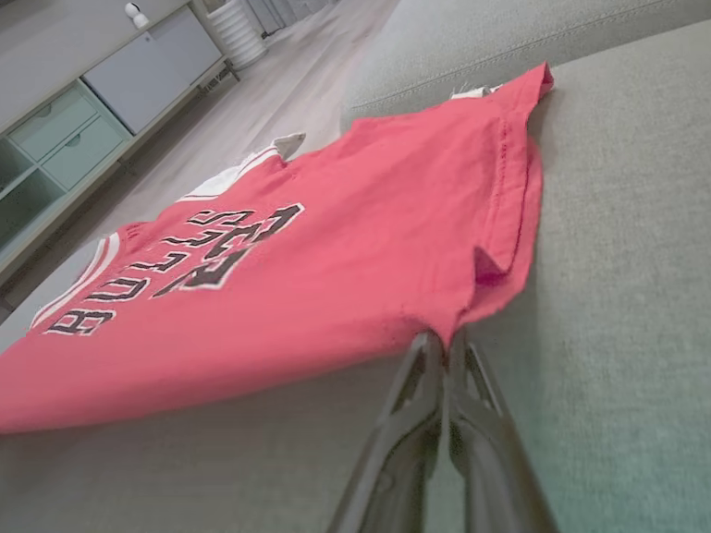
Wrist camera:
(1) At what distance from the camera does pixel 104,194 appear? Give it in inches.
Solution: 103.8
(2) How far is pixel 377,0 from me, looking through this camera? Give it in inches.
Solution: 117.8
(3) At what distance from the camera does pixel 610,85 appear? Give it in inches.
Solution: 10.7
